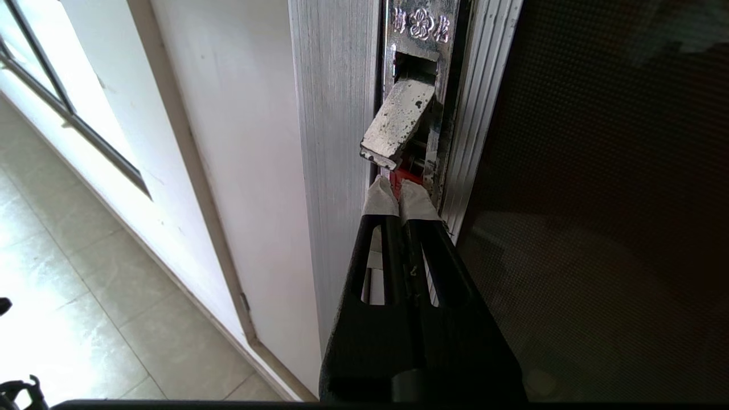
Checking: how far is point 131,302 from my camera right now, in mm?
1654
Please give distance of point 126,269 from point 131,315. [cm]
29.6
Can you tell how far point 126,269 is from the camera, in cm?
179.2
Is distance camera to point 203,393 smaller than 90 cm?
Nope
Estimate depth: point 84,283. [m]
1.733
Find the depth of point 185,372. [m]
1.429
